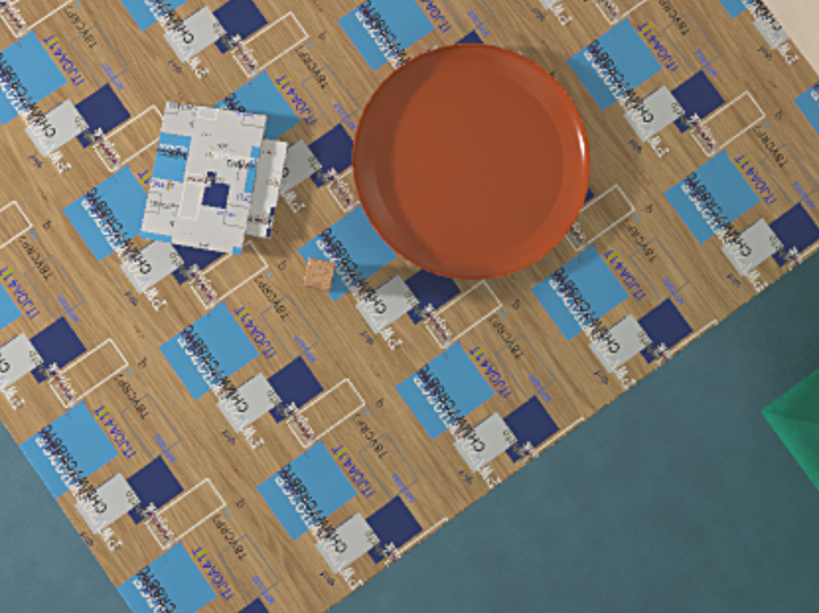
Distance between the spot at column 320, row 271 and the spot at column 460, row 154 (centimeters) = 21.1
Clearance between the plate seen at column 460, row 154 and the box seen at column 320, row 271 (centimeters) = 5.6
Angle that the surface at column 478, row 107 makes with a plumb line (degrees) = 90
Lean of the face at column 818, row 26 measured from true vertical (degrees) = 0
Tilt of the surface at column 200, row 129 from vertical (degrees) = 81
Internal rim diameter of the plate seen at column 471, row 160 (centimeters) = 25.0
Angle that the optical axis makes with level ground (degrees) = 85
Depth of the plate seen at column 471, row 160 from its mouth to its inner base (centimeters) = 1.7
